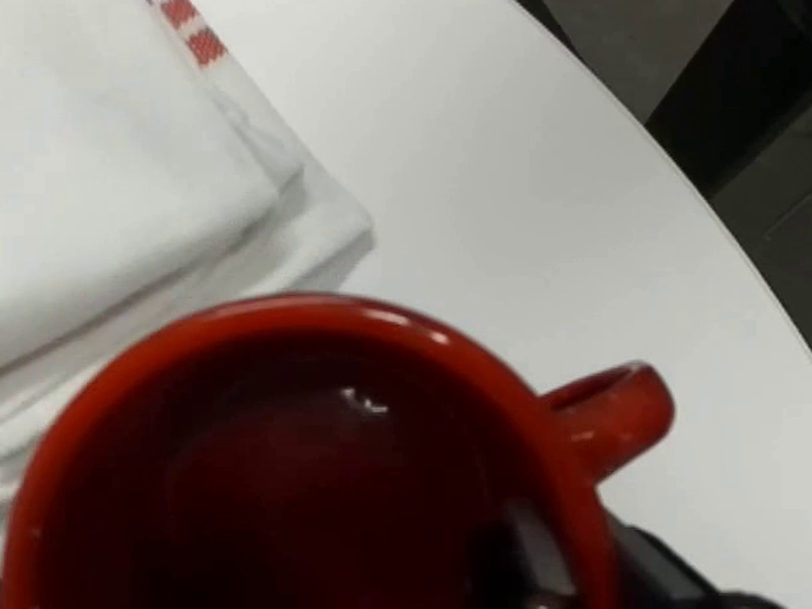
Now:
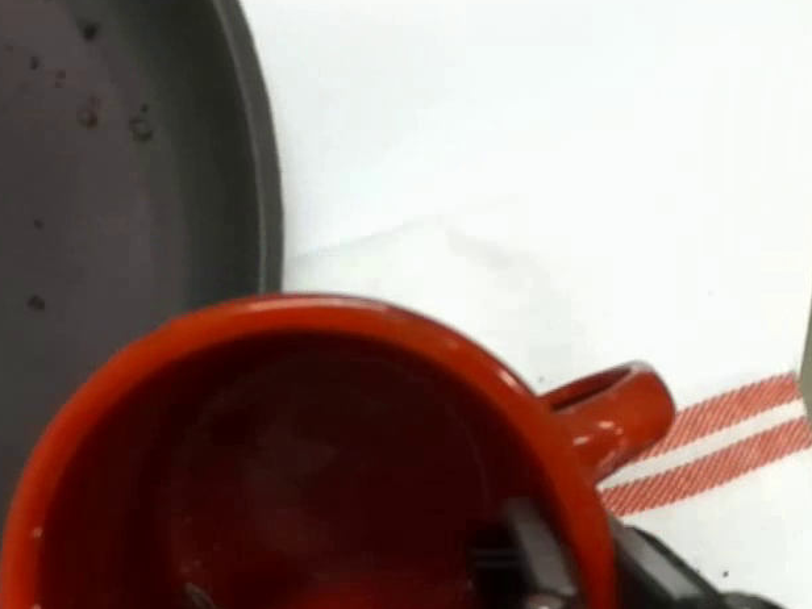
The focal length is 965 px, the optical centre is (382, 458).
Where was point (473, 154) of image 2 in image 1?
out of view
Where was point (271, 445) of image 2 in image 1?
moved
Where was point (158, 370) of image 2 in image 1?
moved
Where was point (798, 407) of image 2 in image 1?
out of view
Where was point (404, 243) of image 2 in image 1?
out of view
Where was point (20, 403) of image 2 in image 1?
out of view
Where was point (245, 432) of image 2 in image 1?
moved
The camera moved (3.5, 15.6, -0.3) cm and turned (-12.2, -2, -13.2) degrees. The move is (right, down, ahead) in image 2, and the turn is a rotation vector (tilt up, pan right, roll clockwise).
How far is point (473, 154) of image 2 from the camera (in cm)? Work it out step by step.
Same point in image 1: out of view, so can't triangulate
Depth by eye ≈ 28.7 cm
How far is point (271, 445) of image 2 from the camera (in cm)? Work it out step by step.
Same point in image 1: it moved, so can't triangulate
Depth by eye ≈ 20.5 cm
